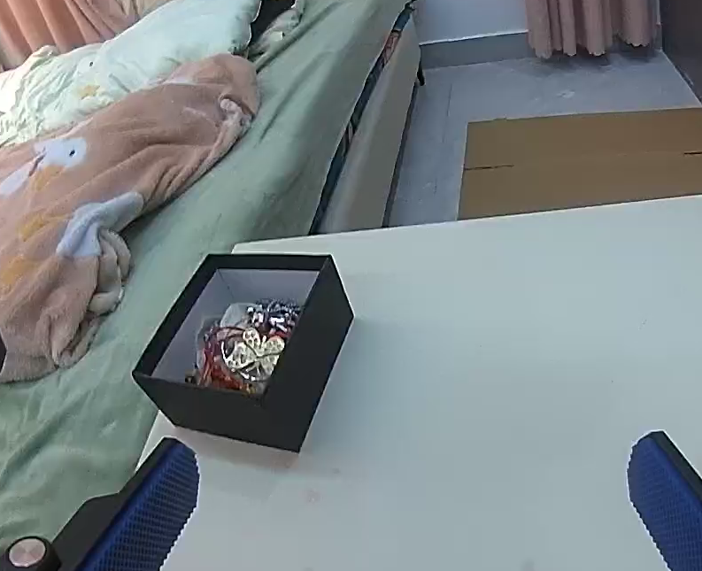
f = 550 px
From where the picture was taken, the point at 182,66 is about 83.0 cm away.
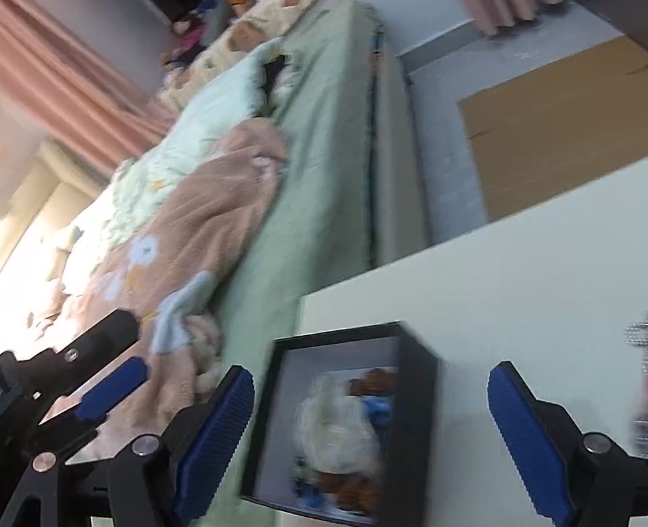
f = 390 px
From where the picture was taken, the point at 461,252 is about 28.4 cm away.
